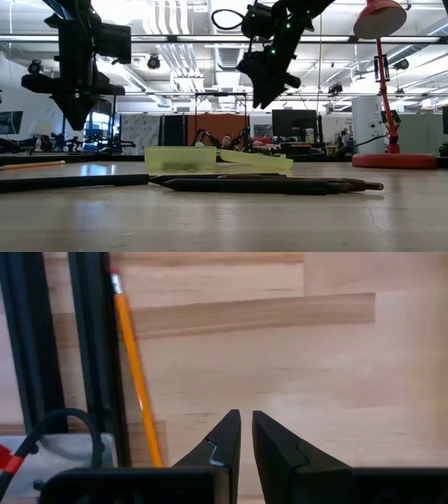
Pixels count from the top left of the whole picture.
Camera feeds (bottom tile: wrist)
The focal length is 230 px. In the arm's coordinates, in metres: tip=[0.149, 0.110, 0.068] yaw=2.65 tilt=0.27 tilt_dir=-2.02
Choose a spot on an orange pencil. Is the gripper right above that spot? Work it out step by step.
Orange pencil: at (135, 372)
Where the gripper would land: (239, 397)
Error right in the picture ≈ -0.086 m
Error up in the picture ≈ 0.021 m
Picture right, in the arm's axes = (cos(yaw), sin(yaw)) = (cos(2.65), sin(2.65)) = (-0.882, 0.472)
Picture up, in the arm's axes = (-sin(yaw), cos(yaw)) = (-0.472, -0.882)
Move = error right × picture right + error up × picture up = -0.086 × (-0.882, 0.472) + 0.021 × (-0.472, -0.882) = (0.066, -0.059) m
Target = tip + move = (0.149, 0.110) + (0.066, -0.059) = (0.215, 0.051) m
Length of the move = √(0.066² + (-0.059)²) = 0.089 m
Lined up (within 0.02 m)? 0.089 ≥ 0.02, so no
